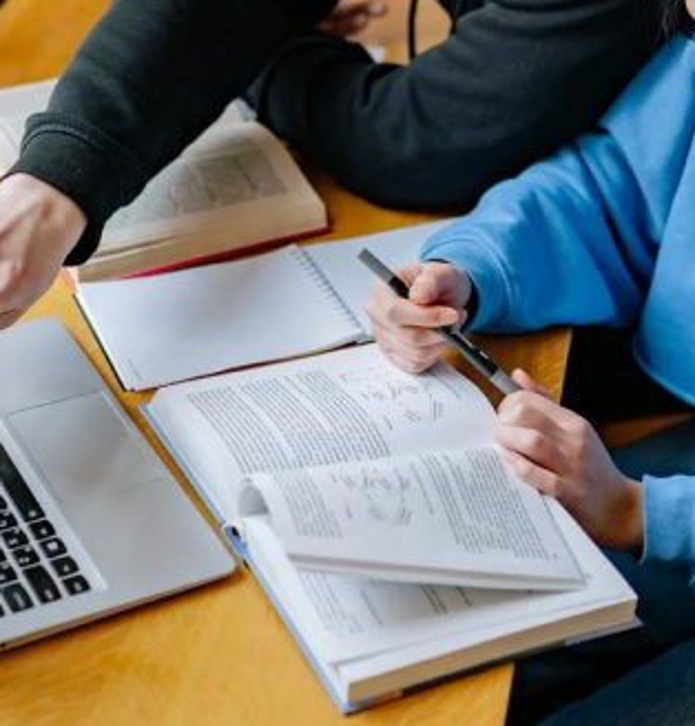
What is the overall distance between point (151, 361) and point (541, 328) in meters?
0.32

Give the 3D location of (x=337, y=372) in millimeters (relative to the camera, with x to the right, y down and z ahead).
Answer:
(-7, 7, 1127)

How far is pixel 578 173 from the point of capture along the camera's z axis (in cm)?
128

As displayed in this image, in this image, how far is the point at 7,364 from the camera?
44.1 inches

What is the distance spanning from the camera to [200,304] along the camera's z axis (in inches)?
47.5

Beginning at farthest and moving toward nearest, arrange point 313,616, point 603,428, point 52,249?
point 603,428 → point 52,249 → point 313,616

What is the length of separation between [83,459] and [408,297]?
279 mm

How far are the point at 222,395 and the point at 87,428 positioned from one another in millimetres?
97

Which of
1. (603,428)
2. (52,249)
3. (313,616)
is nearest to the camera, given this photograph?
(313,616)

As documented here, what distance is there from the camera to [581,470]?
1015 mm

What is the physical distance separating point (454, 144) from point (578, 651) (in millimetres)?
433

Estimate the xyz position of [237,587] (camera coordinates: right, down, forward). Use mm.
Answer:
(-68, 140, 964)

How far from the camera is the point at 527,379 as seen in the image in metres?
1.07

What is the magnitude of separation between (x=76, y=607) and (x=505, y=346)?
0.44 metres

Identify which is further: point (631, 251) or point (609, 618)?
point (631, 251)

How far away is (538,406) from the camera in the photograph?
104 cm

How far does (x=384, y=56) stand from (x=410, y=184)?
28cm

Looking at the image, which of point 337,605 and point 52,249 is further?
point 52,249

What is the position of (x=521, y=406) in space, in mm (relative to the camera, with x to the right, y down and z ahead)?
(116, 29, 1034)

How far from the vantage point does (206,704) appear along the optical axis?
0.89 meters

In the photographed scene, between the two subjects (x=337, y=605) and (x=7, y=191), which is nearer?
(x=337, y=605)

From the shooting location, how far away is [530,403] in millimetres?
1037

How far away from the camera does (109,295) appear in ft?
3.94
